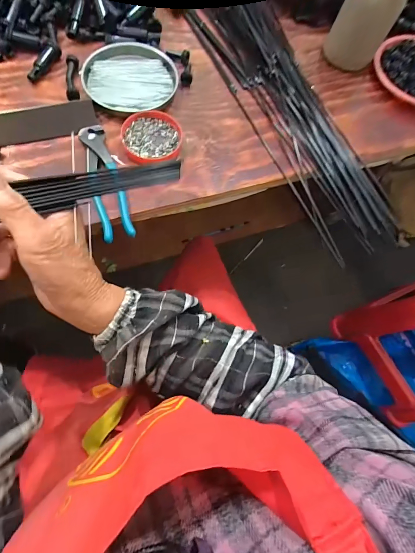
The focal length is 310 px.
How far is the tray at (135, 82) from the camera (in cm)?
46.0
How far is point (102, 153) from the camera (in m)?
0.38
